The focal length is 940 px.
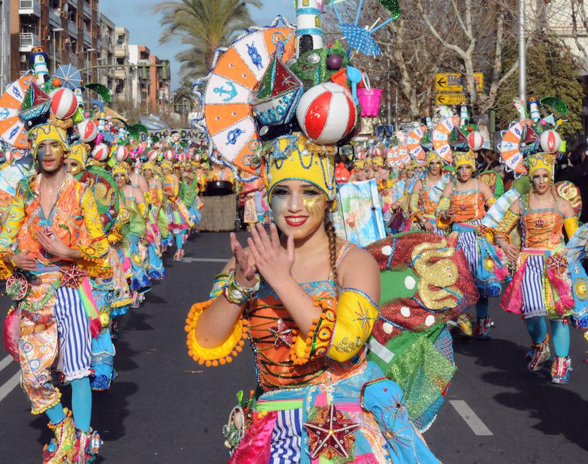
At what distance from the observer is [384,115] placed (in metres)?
55.2

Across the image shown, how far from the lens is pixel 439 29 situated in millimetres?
30109

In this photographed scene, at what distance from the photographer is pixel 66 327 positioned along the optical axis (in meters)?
6.22

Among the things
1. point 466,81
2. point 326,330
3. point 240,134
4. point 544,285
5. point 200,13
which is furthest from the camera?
point 200,13

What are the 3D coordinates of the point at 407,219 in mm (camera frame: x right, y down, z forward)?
(1701, -181, 14102)

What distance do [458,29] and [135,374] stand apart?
23.3 metres

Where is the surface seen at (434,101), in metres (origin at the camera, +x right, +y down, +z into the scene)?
(5.66, -5.26, 38.16)

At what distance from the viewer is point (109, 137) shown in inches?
433

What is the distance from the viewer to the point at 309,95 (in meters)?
3.38

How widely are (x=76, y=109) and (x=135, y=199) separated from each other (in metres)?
6.39

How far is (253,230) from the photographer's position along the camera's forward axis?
125 inches

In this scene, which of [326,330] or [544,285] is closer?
[326,330]

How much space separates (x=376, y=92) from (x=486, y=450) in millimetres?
3470

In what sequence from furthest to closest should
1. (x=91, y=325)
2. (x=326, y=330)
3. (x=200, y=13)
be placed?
(x=200, y=13), (x=91, y=325), (x=326, y=330)

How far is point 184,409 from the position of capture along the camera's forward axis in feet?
25.7

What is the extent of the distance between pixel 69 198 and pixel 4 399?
2751 millimetres

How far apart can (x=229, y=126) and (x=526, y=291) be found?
19.2ft

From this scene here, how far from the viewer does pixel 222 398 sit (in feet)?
26.8

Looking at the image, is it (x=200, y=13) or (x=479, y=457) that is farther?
(x=200, y=13)

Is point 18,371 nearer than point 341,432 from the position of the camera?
No

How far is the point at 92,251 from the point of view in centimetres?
618

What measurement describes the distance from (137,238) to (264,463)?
32.0 ft

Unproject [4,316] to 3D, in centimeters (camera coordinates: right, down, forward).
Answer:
(-374, 109, 1220)
